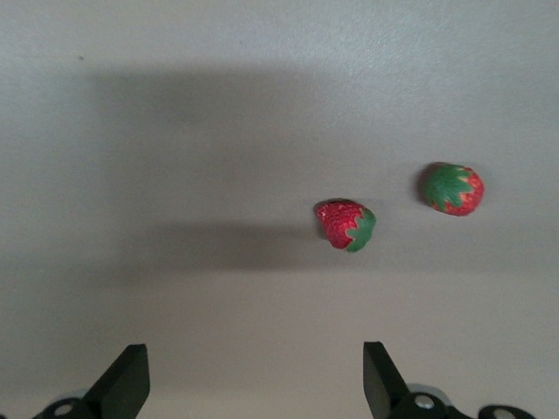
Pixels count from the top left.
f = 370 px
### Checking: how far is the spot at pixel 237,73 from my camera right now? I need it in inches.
8.4 in

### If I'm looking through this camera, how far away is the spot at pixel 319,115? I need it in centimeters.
21.9 cm

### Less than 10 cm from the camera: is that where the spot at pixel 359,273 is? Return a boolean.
false

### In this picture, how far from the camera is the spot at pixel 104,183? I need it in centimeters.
23.6 cm

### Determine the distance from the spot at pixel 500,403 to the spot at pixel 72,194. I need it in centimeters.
35.7 cm

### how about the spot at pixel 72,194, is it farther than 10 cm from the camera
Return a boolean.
true

